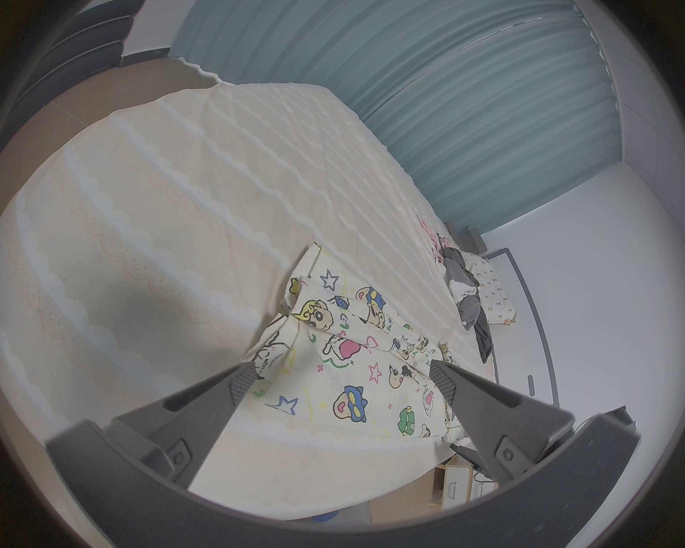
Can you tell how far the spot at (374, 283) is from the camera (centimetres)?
Around 31.0 cm.

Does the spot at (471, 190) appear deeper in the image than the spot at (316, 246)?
Yes.

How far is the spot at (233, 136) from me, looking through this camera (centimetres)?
Around 20.9 cm.

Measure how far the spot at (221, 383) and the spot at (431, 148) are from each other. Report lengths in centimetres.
Around 167.5 cm.

